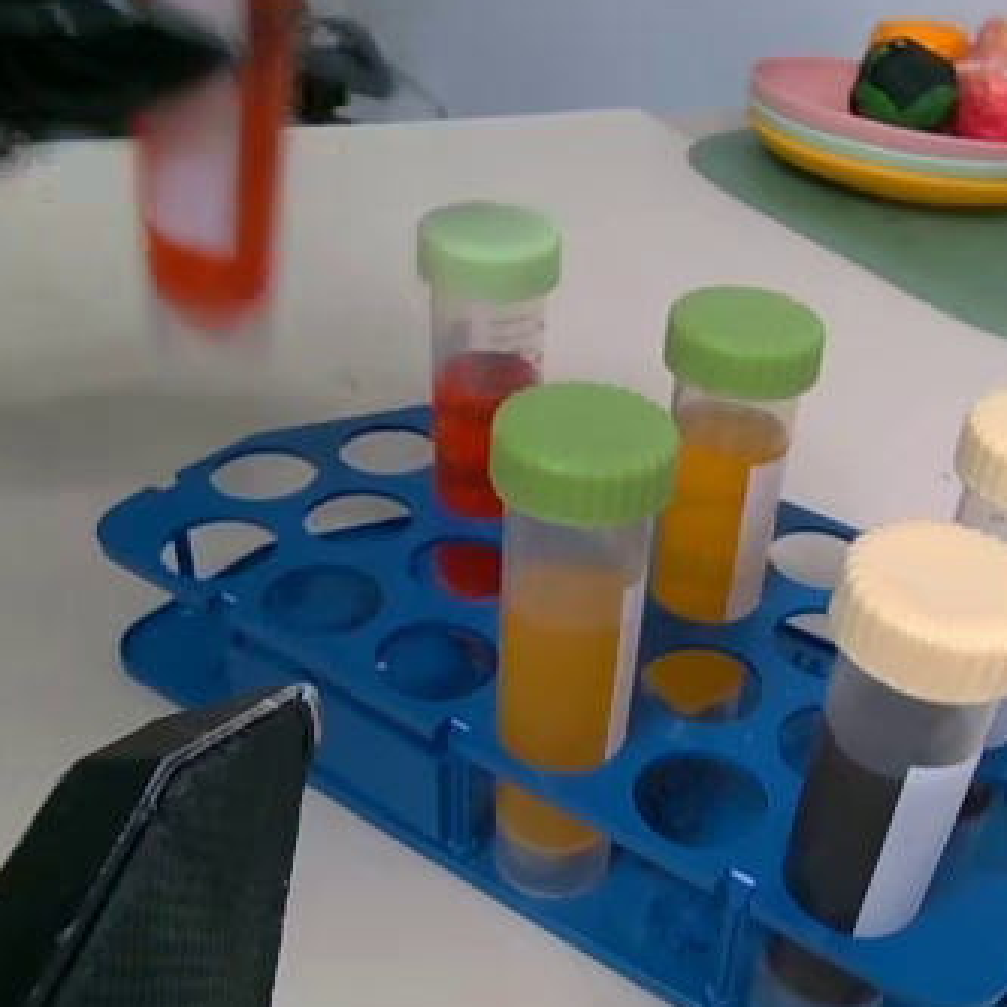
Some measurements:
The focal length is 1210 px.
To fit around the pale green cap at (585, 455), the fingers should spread 3.2 cm.
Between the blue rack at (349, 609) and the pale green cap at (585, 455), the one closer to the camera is the pale green cap.
